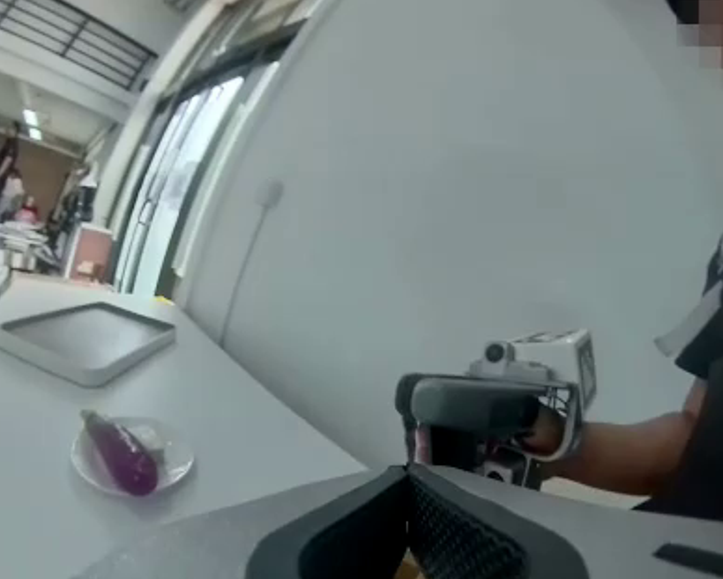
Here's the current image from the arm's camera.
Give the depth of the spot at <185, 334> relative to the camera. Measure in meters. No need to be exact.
Approximately 0.80 meters.
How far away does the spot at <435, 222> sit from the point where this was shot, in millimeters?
Approximately 680 millimeters.
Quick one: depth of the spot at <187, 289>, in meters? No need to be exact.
Approximately 1.15 meters.
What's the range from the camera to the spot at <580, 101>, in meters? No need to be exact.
Approximately 0.54 meters.
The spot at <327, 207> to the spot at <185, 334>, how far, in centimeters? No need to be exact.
Approximately 58 centimeters.
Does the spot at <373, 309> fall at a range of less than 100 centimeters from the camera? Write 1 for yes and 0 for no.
1
